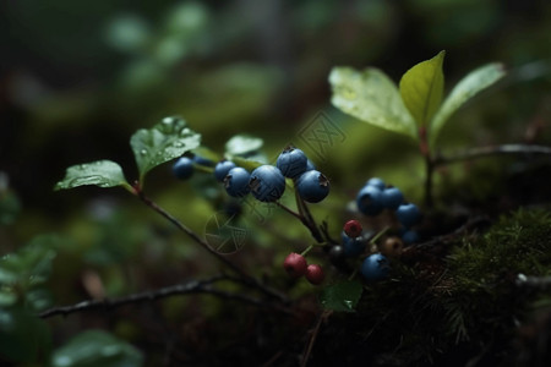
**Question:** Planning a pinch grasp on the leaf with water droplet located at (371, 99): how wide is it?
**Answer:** Probably around 1.5 centimeters.

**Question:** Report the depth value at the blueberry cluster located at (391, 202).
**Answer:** Depth: 19.8 centimeters.

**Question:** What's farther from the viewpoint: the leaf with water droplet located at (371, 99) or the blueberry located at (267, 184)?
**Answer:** Looks like the leaf with water droplet.

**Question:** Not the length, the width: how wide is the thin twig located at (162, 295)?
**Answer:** About 0.3 centimeters, judging by the image.

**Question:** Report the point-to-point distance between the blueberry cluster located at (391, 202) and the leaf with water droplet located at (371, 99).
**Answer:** About 3.8 centimeters, straight-line.

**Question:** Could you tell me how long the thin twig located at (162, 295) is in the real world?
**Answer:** I make the thin twig located at (162, 295) about 7.0 centimeters.

